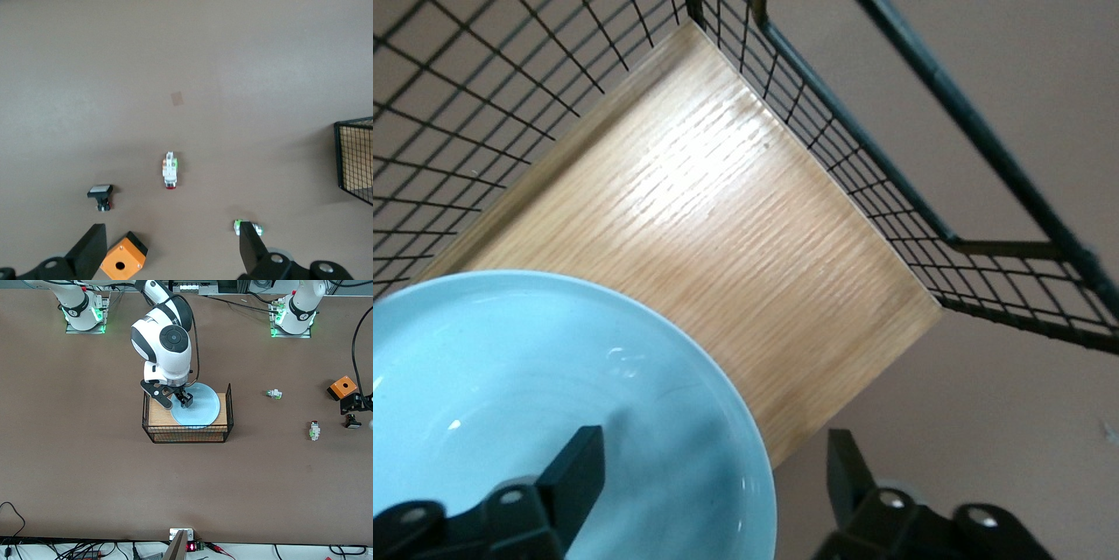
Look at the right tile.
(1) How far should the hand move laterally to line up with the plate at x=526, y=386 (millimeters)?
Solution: 73 mm left
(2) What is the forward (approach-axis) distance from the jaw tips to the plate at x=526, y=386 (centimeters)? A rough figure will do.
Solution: approximately 1 cm
